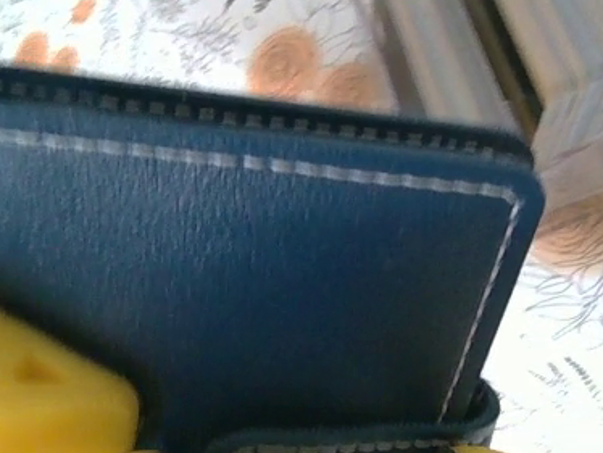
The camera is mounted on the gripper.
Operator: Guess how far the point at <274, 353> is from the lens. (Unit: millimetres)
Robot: about 84 millimetres
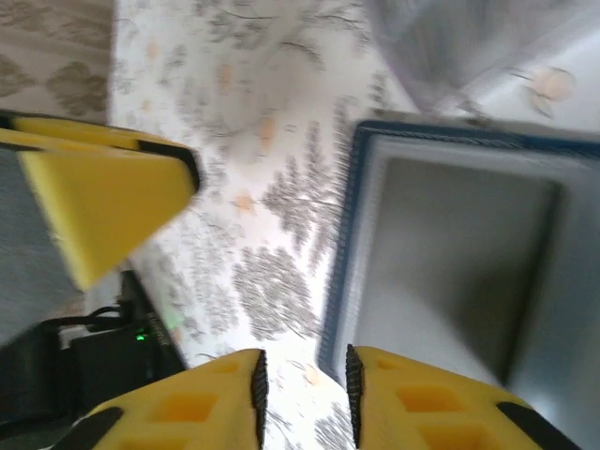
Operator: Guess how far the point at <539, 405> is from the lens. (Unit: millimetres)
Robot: about 93 millimetres
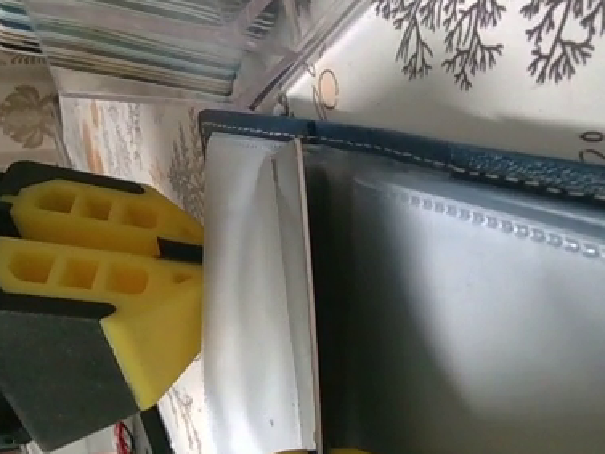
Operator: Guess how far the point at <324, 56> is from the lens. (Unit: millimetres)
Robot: about 119 millimetres
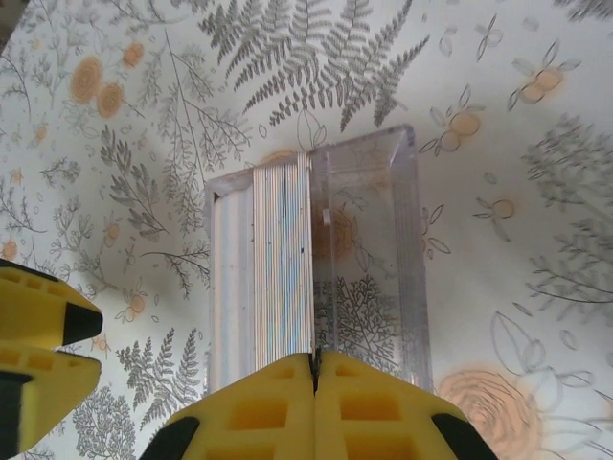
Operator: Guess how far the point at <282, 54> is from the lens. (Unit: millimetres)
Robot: about 222 millimetres
